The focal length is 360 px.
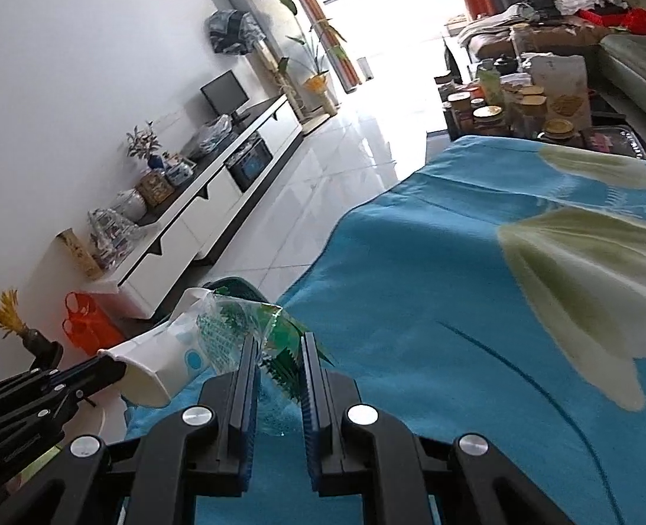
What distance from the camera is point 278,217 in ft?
6.88

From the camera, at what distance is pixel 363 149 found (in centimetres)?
234.9

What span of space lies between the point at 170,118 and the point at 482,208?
2474 mm

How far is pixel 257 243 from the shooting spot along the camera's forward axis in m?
1.98

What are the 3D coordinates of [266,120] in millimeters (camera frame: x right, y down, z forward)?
(-399, -1061, 2537)

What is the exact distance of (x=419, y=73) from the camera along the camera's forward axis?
125.27 inches

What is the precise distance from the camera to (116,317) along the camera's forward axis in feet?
5.46

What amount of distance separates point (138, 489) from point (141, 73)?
2.64 m

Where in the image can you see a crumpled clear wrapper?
[249, 329]

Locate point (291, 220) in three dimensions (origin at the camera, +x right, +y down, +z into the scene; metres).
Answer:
(-0.173, -0.232, 2.012)

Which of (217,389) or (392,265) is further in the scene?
(392,265)

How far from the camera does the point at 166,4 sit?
2.16 metres

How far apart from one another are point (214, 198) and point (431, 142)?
4.333 feet

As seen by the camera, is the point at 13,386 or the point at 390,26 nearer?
the point at 13,386

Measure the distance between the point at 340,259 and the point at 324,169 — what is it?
2156 millimetres

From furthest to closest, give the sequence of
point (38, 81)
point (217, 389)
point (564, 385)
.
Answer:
point (38, 81) > point (564, 385) > point (217, 389)

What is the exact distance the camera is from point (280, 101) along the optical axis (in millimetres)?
2748

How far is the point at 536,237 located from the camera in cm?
20.1
